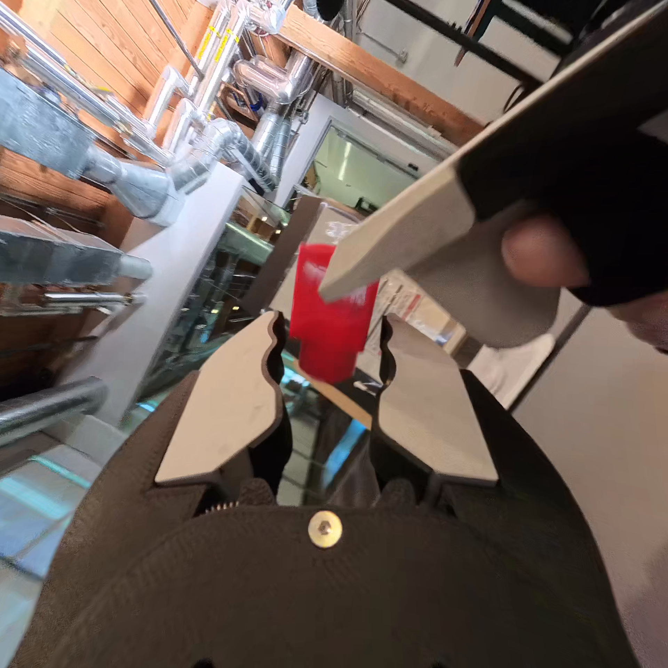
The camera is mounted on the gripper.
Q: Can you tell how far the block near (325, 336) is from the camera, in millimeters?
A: Approximately 113mm.
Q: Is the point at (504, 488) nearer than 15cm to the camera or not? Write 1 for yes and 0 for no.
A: 1
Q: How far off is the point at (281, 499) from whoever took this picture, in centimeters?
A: Approximately 364.6cm.
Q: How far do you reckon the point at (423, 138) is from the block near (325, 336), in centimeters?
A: Approximately 511.7cm.
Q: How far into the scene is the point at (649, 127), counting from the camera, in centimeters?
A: Approximately 5.6cm.
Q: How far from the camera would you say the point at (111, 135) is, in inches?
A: Approximately 95.3in.
